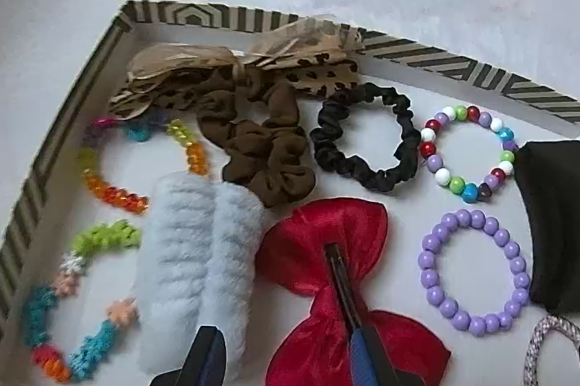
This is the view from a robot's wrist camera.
Input: In OpenGL-style texture coordinates with v = 0 at the bottom of the image, which has the smaller v, the red bow clip or the brown scrunchie near (263, 154)?
Output: The red bow clip
Input: If a printer prints this photo starting from its top edge, which of the red bow clip or the black scrunchie near (336, 108) gets printed first?
Output: The black scrunchie
